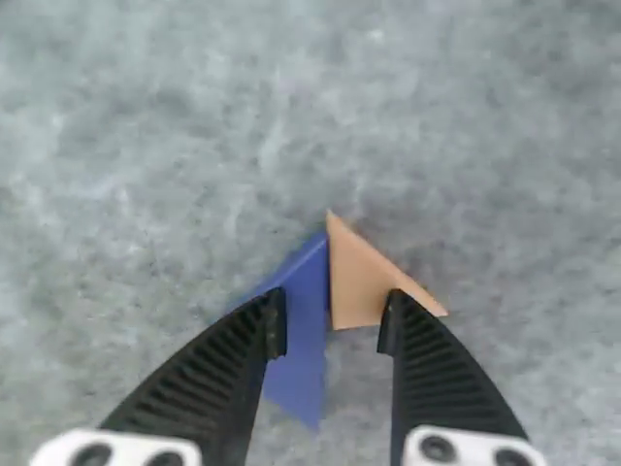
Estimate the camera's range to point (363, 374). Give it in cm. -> 14.4 centimeters
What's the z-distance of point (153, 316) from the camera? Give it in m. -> 0.131 meters
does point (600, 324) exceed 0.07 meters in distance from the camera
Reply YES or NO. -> YES
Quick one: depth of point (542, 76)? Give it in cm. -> 11.5 centimeters
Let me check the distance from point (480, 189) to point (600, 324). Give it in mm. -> 67 millimeters
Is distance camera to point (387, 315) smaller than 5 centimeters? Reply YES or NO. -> NO
